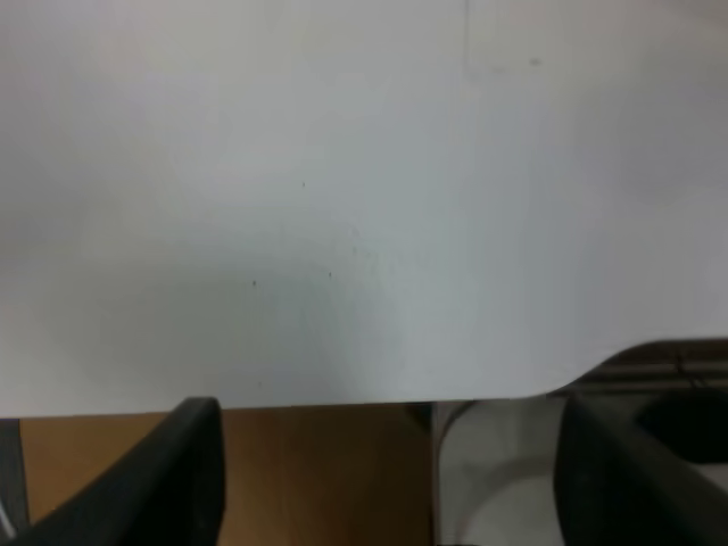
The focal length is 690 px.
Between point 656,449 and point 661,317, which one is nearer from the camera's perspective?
point 656,449

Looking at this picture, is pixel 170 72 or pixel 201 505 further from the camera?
pixel 170 72

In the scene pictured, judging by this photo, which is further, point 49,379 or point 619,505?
point 49,379

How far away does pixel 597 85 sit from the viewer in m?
0.29

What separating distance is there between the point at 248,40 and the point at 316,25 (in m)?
0.03

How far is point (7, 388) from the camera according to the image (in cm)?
32.0

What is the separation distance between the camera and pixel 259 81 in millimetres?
299

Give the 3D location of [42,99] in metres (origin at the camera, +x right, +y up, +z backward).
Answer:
(-0.143, 0.077, -0.303)

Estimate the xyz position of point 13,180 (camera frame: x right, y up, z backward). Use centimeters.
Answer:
(-15.8, 4.3, -30.8)

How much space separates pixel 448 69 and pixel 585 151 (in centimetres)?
6.8

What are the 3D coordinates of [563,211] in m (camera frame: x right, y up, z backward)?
(0.084, 0.029, -0.300)

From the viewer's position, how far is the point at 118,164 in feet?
1.00

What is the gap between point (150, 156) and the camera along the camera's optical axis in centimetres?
30.5

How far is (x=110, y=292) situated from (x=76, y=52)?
105 millimetres

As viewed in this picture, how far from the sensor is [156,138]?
0.30 meters

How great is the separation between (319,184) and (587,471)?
0.21 m

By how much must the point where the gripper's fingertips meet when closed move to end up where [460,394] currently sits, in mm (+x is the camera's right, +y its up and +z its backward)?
(37, -22, -187)

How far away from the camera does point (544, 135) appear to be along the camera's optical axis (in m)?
0.30

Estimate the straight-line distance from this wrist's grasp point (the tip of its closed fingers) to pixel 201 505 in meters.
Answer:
0.03

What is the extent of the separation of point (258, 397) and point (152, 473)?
222 mm

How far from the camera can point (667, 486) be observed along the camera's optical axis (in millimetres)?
90

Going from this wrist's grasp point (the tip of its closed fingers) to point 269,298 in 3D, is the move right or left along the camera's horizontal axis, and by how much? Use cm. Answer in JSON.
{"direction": "left", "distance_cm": 4.9}

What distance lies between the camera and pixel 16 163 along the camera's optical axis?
0.31 meters

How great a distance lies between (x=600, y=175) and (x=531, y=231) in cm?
3.7

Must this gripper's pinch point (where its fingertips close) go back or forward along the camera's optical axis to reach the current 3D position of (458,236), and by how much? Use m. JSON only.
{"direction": "forward", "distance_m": 0.179}
